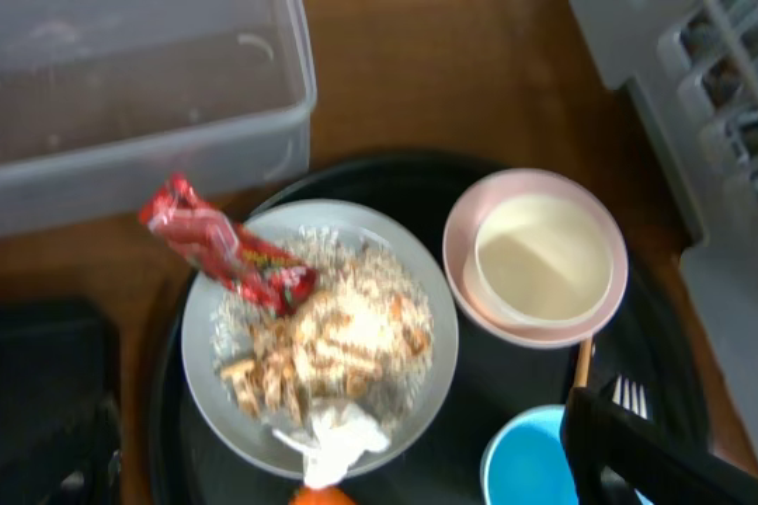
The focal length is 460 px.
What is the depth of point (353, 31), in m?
0.419
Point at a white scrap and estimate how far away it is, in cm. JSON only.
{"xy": [331, 434], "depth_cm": 29.7}
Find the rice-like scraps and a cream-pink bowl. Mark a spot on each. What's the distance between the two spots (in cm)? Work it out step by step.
Rice-like scraps: at (358, 330), depth ≈ 30.9 cm
Cream-pink bowl: at (459, 267), depth ≈ 30.1 cm
Gap in the image plane ≈ 7.9 cm
Depth gap = 30.9 − 30.1 = 0.8 cm
Total distance = √(gap in the image plane² + depth gap²) = √(7.9² + 0.8²) = 7.9 cm
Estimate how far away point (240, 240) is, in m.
0.249
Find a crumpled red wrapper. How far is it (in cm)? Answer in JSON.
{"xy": [225, 253], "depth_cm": 23.4}
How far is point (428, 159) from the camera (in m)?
0.358
